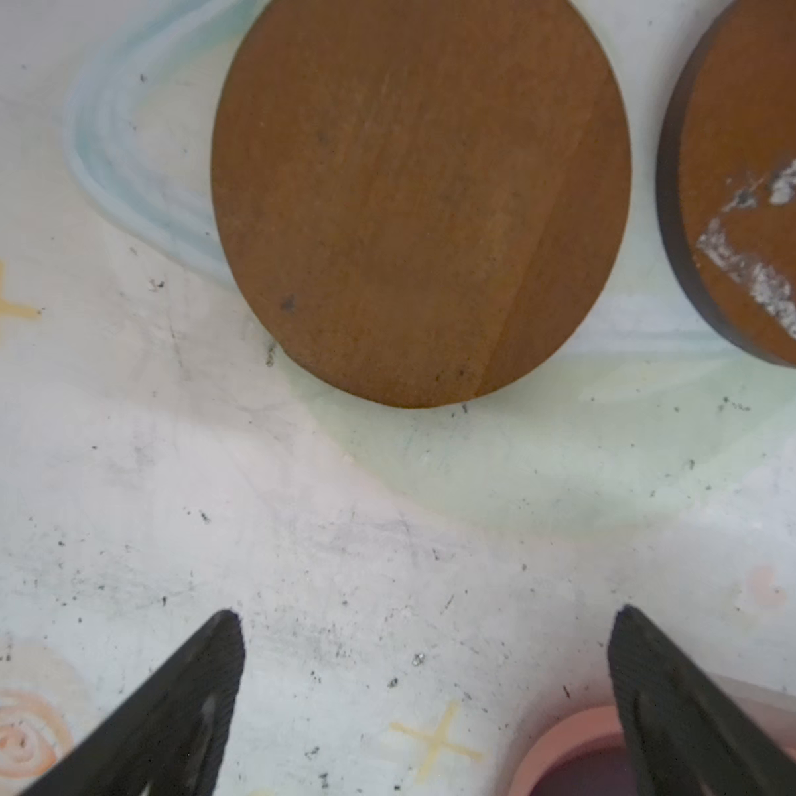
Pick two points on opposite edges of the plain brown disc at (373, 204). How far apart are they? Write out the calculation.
Actual span ≈ 10.9 cm
Opposite edges: (213, 204), (629, 204)
Span in the image = 629 - 213 = 416 px
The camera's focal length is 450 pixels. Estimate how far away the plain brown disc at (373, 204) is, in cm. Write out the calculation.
Distance = focal length * actual span / span in the image = 450 * 10.9 / 416 = 11.8 cm
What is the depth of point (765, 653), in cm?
14.9
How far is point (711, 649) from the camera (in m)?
0.15
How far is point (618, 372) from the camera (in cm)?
13.5
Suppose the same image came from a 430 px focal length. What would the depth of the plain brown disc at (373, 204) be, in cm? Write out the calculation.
Distance = focal length * actual span / span in the image = 430 * 10.9 / 416 = 11.3 cm
